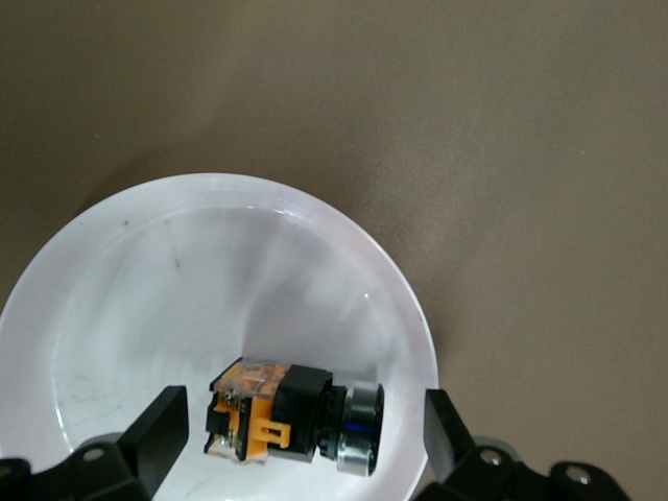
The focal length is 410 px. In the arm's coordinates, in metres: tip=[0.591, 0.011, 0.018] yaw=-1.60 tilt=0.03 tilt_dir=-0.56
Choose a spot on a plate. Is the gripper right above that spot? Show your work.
Plate: pixel (193, 271)
Where the gripper would land: (309, 399)
Error right in the picture: about -0.050 m
Error up in the picture: about 0.050 m
Picture right, in the arm's axes = (cos(yaw), sin(yaw)) = (cos(-1.60), sin(-1.60)) = (-0.029, -1.000)
Picture up, in the arm's axes = (-sin(yaw), cos(yaw)) = (1.000, -0.029)
Move = error right * picture right + error up * picture up = -0.050 * (-0.029, -1.000) + 0.050 * (1.000, -0.029) = (0.051, 0.049) m
Target = tip + move = (0.591, 0.011) + (0.051, 0.049) = (0.642, 0.060) m
Distance to move = sqrt(0.051^2 + 0.049^2) = 0.071 m
Lined up (within 0.02 m)? 0.071 >= 0.02, so no
